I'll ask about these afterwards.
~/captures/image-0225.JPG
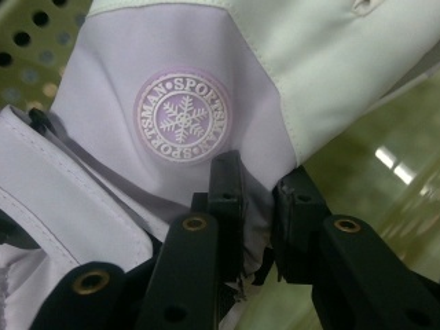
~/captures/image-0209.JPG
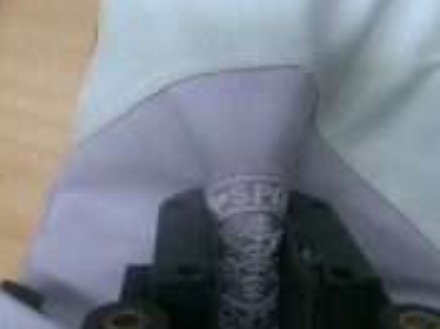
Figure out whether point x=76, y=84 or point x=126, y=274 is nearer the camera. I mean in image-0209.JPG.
point x=126, y=274
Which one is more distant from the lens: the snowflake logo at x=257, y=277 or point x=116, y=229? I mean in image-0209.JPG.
point x=116, y=229
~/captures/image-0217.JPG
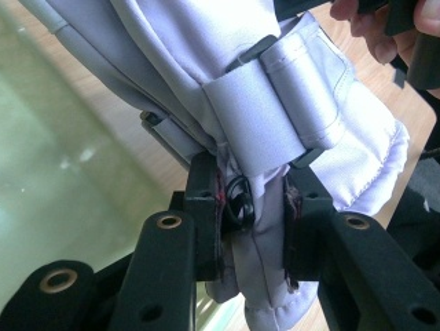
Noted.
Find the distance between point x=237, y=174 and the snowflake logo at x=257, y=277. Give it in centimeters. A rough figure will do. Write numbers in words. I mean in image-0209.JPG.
two centimetres
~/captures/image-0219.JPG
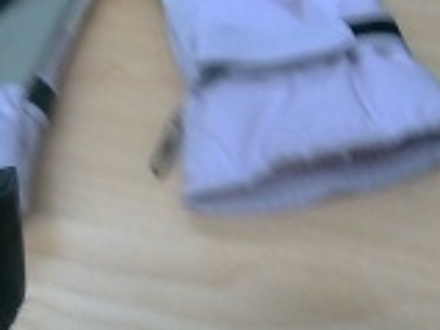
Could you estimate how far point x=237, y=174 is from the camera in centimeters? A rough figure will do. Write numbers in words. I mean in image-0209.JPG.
ten centimetres
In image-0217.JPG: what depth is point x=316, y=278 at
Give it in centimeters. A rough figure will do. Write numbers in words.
eight centimetres
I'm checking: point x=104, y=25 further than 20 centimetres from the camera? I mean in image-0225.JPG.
no
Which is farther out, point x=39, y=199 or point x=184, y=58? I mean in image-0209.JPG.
point x=39, y=199
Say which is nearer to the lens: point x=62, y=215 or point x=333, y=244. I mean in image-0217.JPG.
point x=333, y=244
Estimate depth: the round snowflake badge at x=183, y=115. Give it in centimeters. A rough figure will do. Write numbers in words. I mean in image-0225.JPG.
nine centimetres
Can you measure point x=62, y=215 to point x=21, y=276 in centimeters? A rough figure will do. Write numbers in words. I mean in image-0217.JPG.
five centimetres
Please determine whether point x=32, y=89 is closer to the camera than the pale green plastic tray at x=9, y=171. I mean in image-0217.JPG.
no
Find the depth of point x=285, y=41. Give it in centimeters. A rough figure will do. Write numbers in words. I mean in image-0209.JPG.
twelve centimetres
